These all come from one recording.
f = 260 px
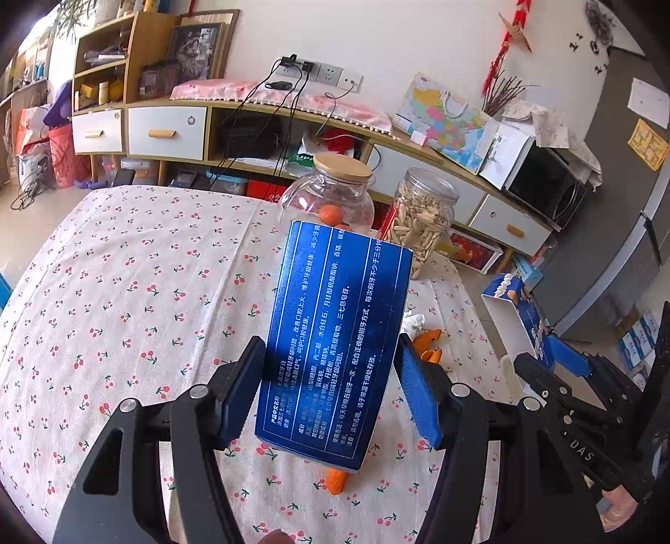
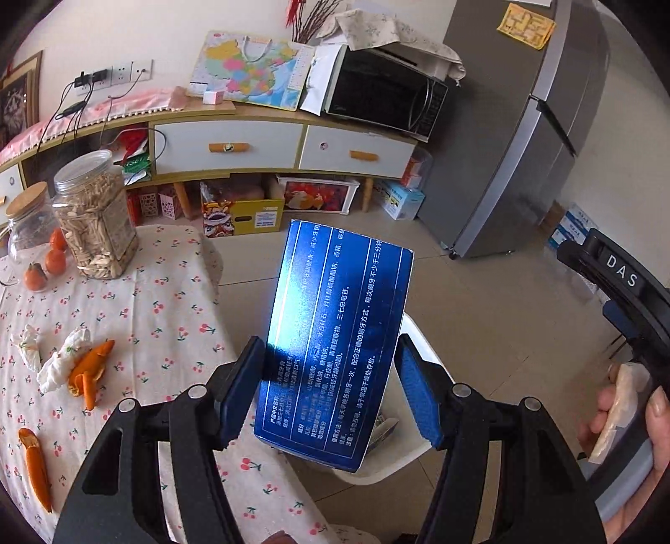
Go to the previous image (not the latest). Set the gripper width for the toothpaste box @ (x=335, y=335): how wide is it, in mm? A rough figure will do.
53
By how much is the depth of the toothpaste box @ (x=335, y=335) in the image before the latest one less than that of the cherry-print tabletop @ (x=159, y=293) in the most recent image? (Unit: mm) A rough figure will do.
159
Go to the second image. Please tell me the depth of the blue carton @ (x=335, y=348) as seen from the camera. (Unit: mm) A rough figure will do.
105
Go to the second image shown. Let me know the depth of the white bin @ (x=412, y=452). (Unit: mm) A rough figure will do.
253
